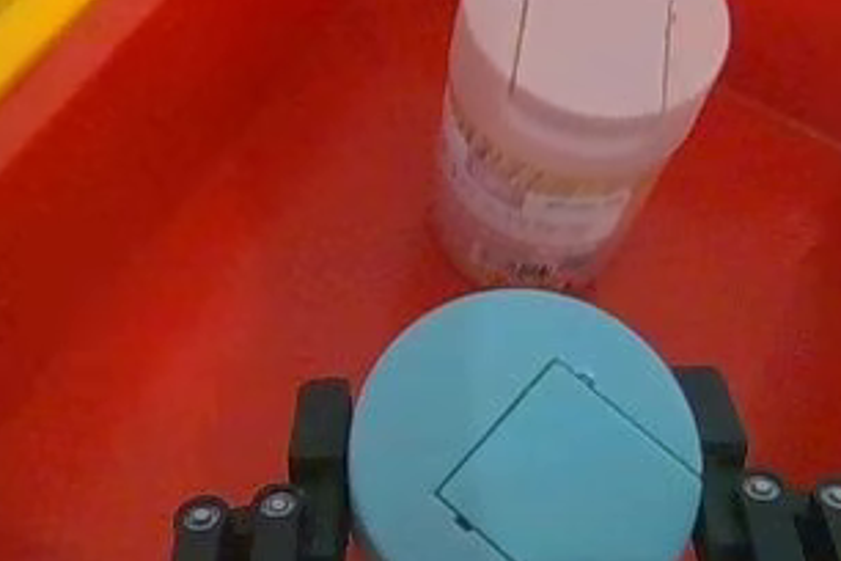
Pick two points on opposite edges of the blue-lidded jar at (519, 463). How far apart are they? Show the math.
Physical span ≈ 4.7 cm
Edge pixels: (347, 463), (702, 463)
Apparent span = 702 - 347 = 355 px
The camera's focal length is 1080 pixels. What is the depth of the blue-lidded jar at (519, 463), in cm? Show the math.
Depth = focal length · physical span / apparent span = 1080 · 4.7 / 355 = 14.3 cm
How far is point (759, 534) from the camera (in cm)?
13.5
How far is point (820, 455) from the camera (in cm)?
23.4
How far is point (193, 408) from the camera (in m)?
0.232
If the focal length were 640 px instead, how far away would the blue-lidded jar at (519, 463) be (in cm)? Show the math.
Depth = focal length · physical span / apparent span = 640 · 4.7 / 355 = 8.5 cm
